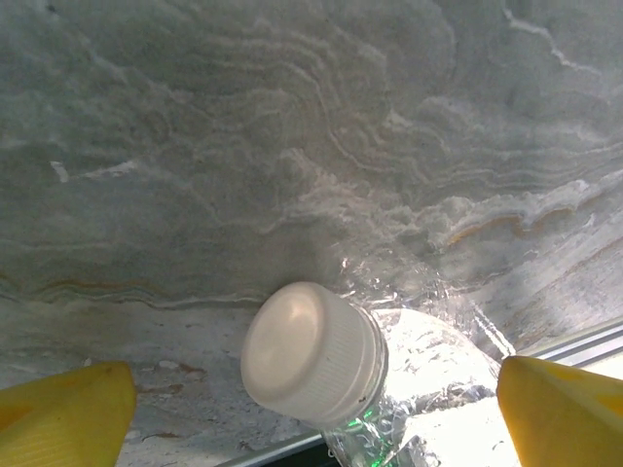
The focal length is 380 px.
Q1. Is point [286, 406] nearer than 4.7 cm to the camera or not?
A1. No.

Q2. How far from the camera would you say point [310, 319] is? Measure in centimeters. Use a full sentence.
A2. Measured from the camera, point [310, 319] is 9.1 cm away.

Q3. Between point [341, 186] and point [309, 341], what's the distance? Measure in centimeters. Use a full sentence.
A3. The Euclidean distance from point [341, 186] to point [309, 341] measures 3.7 cm.

